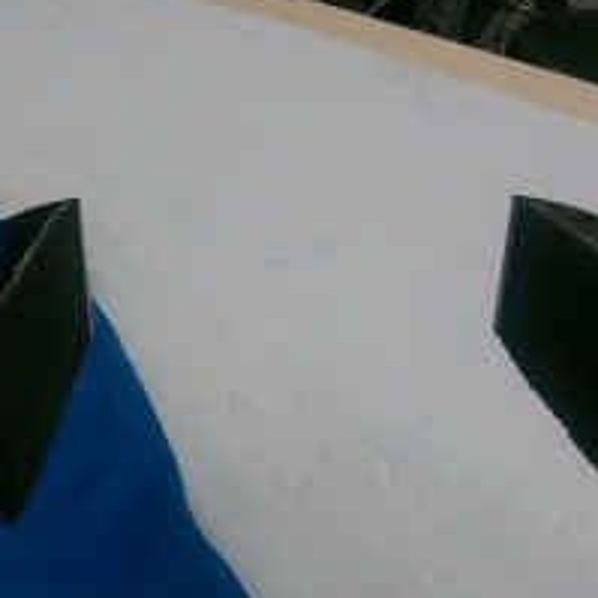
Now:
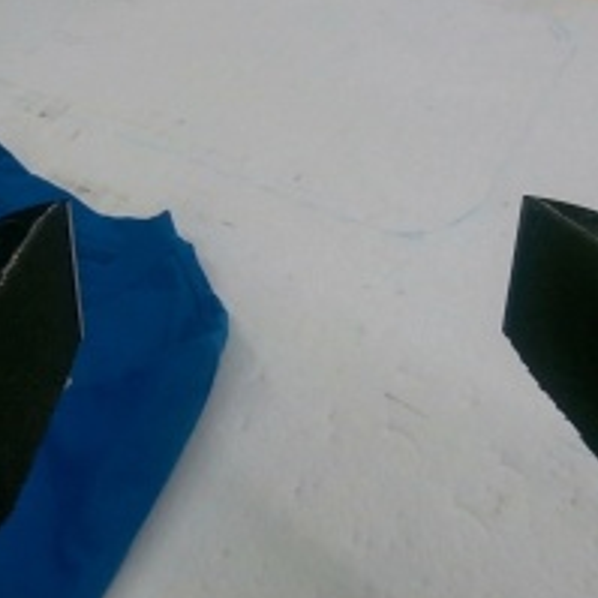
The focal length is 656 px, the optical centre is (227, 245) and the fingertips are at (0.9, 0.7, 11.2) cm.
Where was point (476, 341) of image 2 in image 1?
[312, 354]
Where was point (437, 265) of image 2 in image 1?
[290, 290]
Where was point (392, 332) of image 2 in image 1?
[243, 343]
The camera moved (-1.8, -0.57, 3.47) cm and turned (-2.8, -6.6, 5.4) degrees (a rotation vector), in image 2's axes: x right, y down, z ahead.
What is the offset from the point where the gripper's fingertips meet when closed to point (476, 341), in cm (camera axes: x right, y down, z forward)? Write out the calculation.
Same point in image 1: (312, 354)
Lens distortion: small
With the camera's turn undone = (312, 354) rotated by (2.8, 6.6, -5.4) degrees = (398, 311)
Disparity in x = 398 − 476 = -78 px
Pixels from centre = 398 − 227 = 171 px
Depth = (focal length × move right − pixels from centre × move ahead) / disparity = (656 × (-1.8) − 171 × 3.47) / (-78) = (-1180.8 − 593.37) / (-78) = -1774.17 / (-78) = 22.7 cm
Right of the camera = (x − centre x) × depth / focal length = (476 − 227) × 22.7 / 656 = 8.6 cm
Down from the camera = (y − centre y) × depth / focal length = (341 − 245) × 22.7 / 656 = 3.3 cm
Offset = (right, down, depth) − fingertips = (8.6, 3.3, 22.7) − (0.9, 0.7, 11.2) = (7.7, 2.6, 11.5) cm
Between the fingers? no
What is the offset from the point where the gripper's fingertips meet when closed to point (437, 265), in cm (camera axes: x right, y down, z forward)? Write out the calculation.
Same point in image 1: (290, 290)
Lens distortion: small
With the camera's turn undone = (290, 290) rotated by (2.8, 6.6, -5.4) degrees = (370, 249)
Disparity in x = 370 − 437 = -67 px
Pixels from centre = 370 − 227 = 143 px
Depth = (focal length × move right − pixels from centre × move ahead) / disparity = (656 × (-1.8) − 143 × 3.47) / (-67) = (-1180.8 − 496.21) / (-67) = -1677.01 / (-67) = 25.0 cm
Right of the camera = (x − centre x) × depth / focal length = (437 − 227) × 25.0 / 656 = 8.0 cm
Down from the camera = (y − centre y) × depth / focal length = (265 − 245) × 25.0 / 656 = 0.8 cm
Offset = (right, down, depth) − fingertips = (8.0, 0.8, 25.0) − (0.9, 0.7, 11.2) = (7.1, 0.1, 13.8) cm
Between the fingers? no
